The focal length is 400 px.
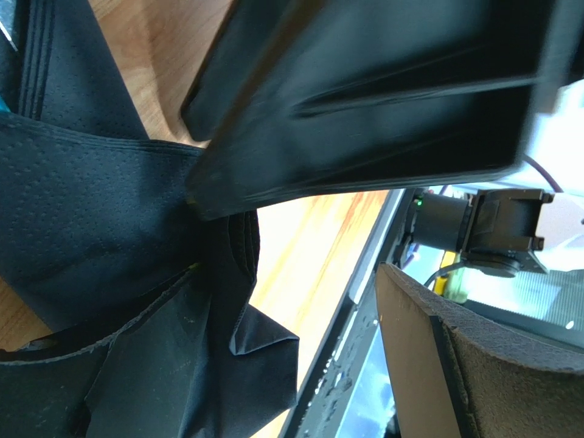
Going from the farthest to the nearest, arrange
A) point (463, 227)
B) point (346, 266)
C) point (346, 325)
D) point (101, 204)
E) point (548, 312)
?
point (548, 312), point (463, 227), point (346, 325), point (346, 266), point (101, 204)

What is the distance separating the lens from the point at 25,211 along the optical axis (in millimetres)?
89

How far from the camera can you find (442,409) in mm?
82

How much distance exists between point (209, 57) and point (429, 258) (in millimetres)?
474

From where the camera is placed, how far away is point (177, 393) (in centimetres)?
11.3

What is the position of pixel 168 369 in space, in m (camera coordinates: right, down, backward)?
(-0.033, 0.040, -0.105)

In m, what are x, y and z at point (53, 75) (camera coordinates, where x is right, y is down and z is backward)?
(-0.055, -0.033, -0.090)

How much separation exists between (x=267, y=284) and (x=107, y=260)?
11.2cm

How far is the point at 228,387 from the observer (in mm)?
153

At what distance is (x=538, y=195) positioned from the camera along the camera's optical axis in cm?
37.7

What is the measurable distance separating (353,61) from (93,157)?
0.067 metres

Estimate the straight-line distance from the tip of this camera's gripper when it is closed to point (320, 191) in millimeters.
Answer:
58

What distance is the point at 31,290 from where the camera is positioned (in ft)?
0.316

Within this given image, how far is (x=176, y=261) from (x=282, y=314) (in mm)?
118

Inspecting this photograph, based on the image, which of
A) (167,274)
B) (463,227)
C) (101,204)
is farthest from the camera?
(463,227)

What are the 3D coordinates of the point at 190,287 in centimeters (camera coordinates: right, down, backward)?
(-3.2, 2.2, -12.5)

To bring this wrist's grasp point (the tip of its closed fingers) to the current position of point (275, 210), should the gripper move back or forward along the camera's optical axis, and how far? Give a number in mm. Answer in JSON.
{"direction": "forward", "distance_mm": 53}

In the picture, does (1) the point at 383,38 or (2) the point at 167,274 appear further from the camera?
(2) the point at 167,274

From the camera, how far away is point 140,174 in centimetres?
11.2

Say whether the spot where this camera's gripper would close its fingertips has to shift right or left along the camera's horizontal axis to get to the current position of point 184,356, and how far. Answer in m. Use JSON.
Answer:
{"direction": "left", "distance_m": 0.032}

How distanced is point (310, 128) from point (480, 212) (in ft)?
1.244

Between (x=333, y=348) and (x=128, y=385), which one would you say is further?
(x=333, y=348)

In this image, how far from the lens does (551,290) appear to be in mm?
3959

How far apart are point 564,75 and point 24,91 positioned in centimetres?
11.3

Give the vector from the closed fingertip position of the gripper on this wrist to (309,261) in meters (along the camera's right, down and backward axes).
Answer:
(0.012, 0.007, -0.109)

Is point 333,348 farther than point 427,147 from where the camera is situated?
Yes

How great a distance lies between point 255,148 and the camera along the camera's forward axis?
87mm
